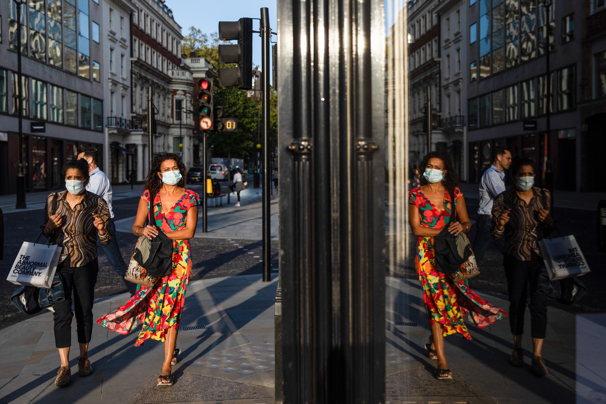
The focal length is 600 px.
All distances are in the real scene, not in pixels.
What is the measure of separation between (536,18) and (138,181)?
47.6 m

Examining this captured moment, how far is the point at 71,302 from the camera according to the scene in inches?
163

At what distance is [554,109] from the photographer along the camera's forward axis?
4141 mm

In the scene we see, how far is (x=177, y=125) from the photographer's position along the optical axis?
61594 mm

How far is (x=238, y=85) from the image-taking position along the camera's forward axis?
7918 mm

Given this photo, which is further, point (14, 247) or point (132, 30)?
point (132, 30)

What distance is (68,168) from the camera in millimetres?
4199

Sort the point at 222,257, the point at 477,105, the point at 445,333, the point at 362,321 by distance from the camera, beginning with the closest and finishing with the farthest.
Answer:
the point at 362,321 < the point at 477,105 < the point at 445,333 < the point at 222,257

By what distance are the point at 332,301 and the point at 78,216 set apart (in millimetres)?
2823

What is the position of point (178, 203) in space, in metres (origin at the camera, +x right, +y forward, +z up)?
(-0.86, 4.15, -0.01)

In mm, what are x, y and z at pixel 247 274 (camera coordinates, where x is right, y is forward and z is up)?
(-798, 8508, -1030)

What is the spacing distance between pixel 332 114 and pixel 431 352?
2815mm

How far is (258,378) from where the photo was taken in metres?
3.96

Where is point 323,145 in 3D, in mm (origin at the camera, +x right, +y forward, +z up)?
(63, 1815, 172)

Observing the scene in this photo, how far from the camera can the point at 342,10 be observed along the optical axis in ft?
5.90

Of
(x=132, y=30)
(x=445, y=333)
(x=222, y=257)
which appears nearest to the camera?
(x=445, y=333)

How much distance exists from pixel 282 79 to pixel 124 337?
4003 mm

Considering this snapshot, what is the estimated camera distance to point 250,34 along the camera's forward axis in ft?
25.8

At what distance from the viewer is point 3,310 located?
6266 mm

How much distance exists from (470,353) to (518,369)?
48cm

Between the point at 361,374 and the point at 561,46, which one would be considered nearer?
the point at 361,374

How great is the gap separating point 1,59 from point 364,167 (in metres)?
29.1
